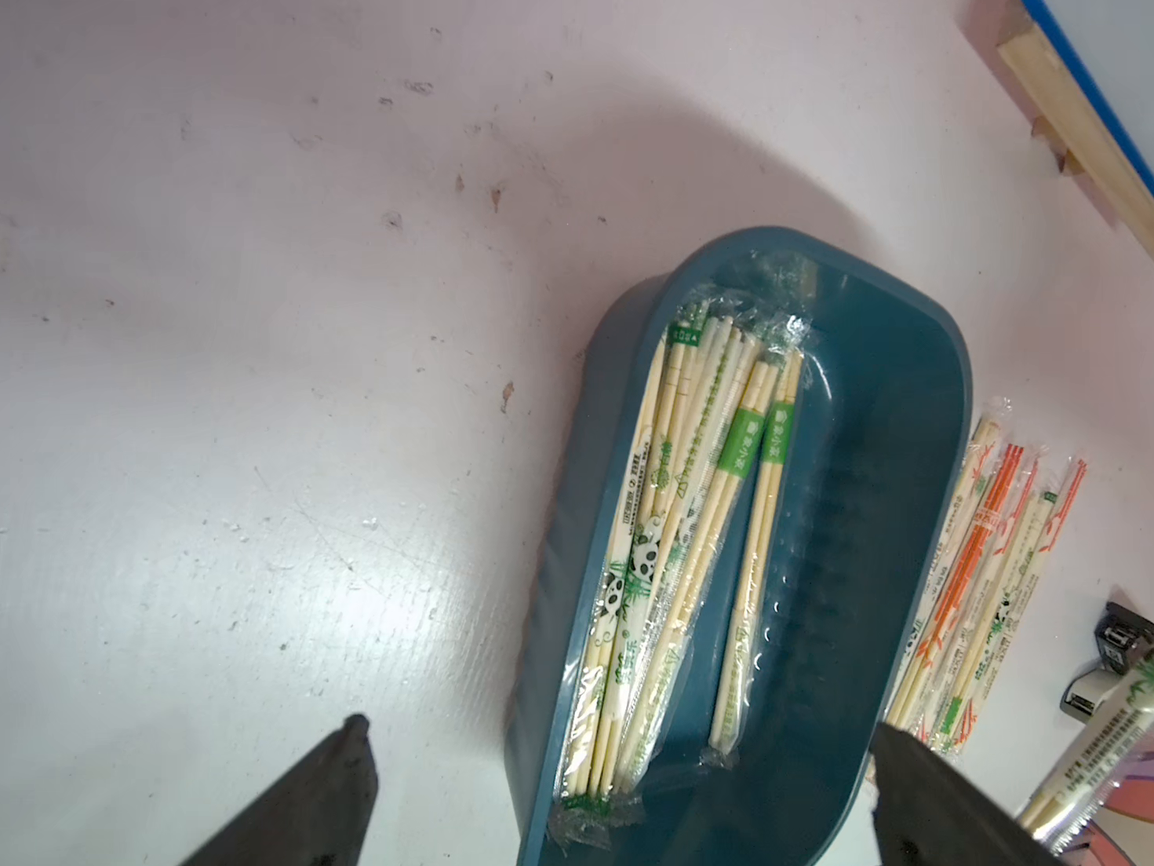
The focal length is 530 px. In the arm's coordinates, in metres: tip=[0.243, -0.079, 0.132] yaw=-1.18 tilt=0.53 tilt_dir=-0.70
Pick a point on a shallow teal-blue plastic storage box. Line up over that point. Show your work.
Shallow teal-blue plastic storage box: at (730, 835)
Spot straight below the gripper: (469, 539)
Offset right in the picture ≈ 0.105 m
Offset up in the picture ≈ -0.148 m
Picture right, in the arm's axes = (cos(yaw), sin(yaw)) = (cos(-1.18), sin(-1.18)) = (0.381, -0.925)
Picture up, in the arm's axes = (-sin(yaw), cos(yaw)) = (0.925, 0.381)
Move = offset right * picture right + offset up * picture up = 0.105 * (0.381, -0.925) + (-0.148) * (0.925, 0.381) = (-0.097, -0.154) m
Goal = tip + move = (0.243, -0.079) + (-0.097, -0.154) = (0.146, -0.233) m
Distance to move = sqrt((-0.097)^2 + (-0.154)^2) = 0.182 m
Lined up before the move (within 0.02 m)? 0.182 >= 0.02, so no
